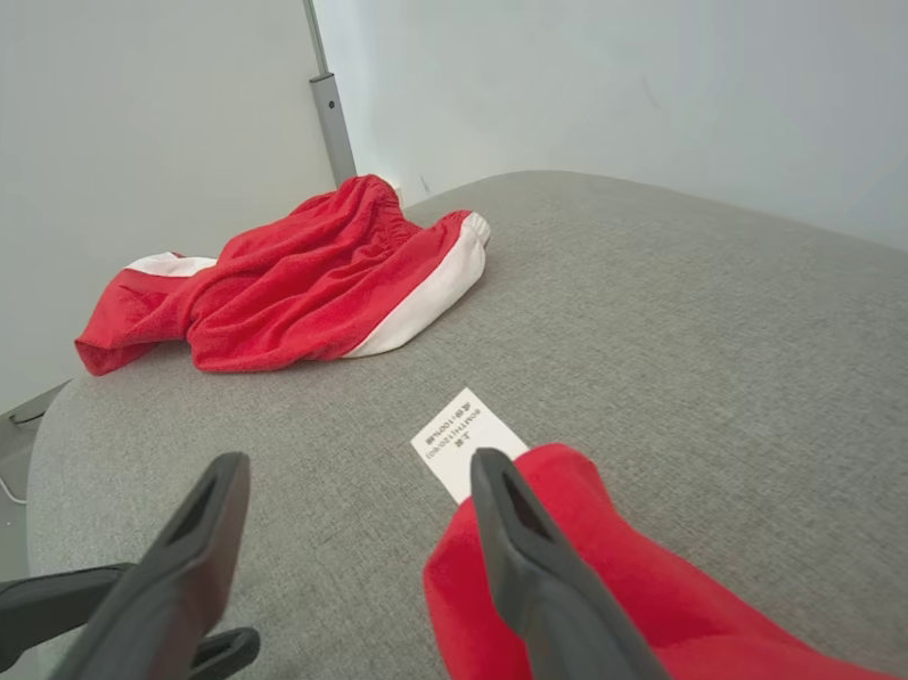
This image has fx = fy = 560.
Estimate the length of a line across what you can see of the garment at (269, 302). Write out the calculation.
Actual span ≈ 27.8 cm
Edge pixels: (89, 371), (485, 221)
Span in pixels = sqrt((485 - 89)^2 + (371 - 221)^2) = 423 px
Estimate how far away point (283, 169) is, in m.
0.97
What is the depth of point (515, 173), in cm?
50.0
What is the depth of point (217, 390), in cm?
31.3
